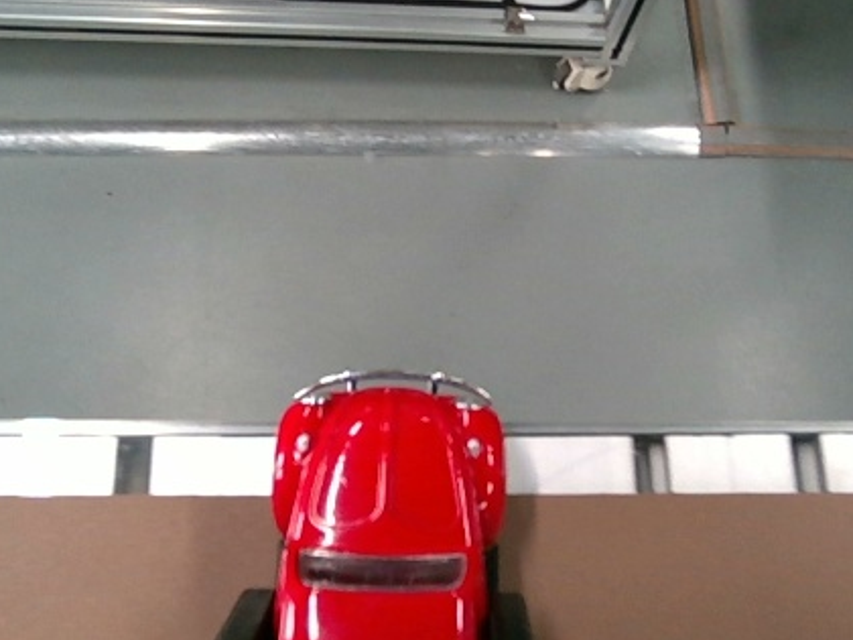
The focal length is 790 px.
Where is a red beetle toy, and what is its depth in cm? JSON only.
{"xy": [384, 571], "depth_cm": 13.2}
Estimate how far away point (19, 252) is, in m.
0.956
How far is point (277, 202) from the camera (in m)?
0.999
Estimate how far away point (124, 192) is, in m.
0.986
